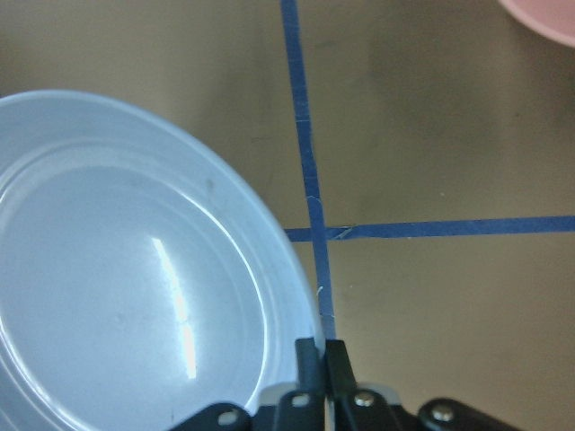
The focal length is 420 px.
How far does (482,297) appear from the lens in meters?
0.268

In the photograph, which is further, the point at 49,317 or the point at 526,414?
the point at 526,414

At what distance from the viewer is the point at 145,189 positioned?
17.0 cm

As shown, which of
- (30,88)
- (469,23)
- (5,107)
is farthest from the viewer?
(30,88)

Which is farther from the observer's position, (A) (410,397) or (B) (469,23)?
(A) (410,397)

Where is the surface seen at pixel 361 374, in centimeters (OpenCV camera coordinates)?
(5.3, 11.7, 30.7)

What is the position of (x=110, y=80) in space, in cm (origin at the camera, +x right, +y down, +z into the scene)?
(-12.8, -9.6, 29.7)

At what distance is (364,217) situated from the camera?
0.905 feet

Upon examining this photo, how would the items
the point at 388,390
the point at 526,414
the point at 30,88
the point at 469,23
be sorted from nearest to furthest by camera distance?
1. the point at 388,390
2. the point at 469,23
3. the point at 526,414
4. the point at 30,88

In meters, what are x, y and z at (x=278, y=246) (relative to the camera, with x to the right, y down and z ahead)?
(-0.004, 0.012, 0.161)

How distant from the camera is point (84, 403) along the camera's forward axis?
0.656ft

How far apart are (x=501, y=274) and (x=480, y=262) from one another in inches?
0.58

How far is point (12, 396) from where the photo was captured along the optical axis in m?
0.202

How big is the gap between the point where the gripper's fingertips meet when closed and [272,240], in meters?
0.051

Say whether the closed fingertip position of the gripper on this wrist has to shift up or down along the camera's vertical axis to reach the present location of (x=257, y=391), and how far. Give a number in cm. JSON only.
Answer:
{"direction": "down", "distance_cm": 2.0}

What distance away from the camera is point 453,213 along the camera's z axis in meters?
0.260

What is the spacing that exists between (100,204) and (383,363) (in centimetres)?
22.3

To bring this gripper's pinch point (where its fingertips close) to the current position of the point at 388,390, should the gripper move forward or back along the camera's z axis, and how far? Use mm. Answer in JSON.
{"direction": "back", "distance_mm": 40}

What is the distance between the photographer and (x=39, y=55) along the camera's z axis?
1.004 feet

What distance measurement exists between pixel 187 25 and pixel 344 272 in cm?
19.5

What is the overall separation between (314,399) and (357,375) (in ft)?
0.689

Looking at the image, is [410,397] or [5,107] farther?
[410,397]

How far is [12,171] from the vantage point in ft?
0.564

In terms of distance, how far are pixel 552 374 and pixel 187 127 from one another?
294mm

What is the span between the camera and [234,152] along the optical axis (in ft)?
0.943

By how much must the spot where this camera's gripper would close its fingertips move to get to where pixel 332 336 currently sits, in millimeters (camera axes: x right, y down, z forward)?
(20, 31, 146)

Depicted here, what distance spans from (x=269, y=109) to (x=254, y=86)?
1.8 cm
